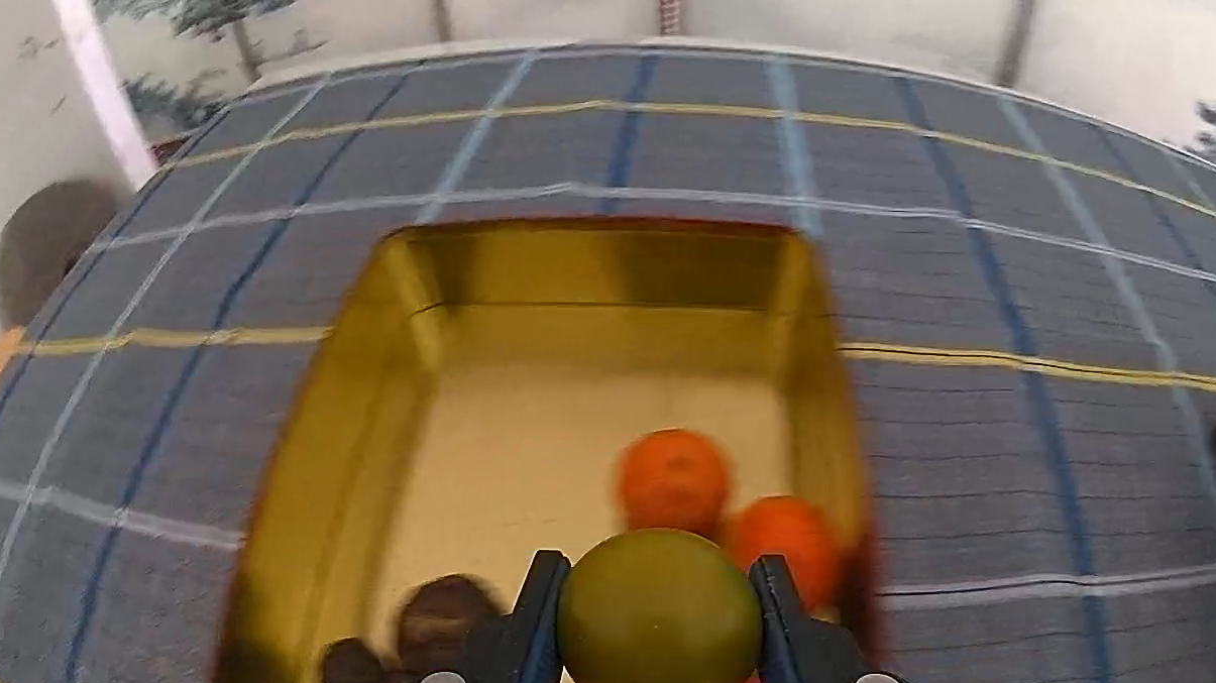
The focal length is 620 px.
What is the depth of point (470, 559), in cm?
20.0
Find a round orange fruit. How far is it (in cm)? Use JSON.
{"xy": [673, 474], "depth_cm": 18.7}
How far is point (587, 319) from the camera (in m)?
0.26
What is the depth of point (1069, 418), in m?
0.23
